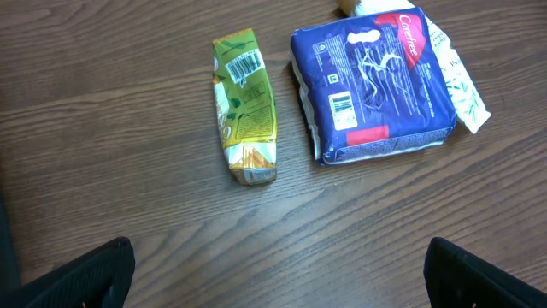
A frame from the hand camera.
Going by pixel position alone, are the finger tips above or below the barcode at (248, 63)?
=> below
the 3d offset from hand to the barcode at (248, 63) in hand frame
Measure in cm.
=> left by 2.3, up by 3.6 and forward by 18.3
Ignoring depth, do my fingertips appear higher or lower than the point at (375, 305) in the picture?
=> higher
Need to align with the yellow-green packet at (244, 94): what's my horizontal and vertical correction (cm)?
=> left by 2.7 and up by 1.0
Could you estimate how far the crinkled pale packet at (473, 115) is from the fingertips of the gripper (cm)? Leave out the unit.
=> 27.1
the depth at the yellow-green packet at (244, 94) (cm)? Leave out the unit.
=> 25.0
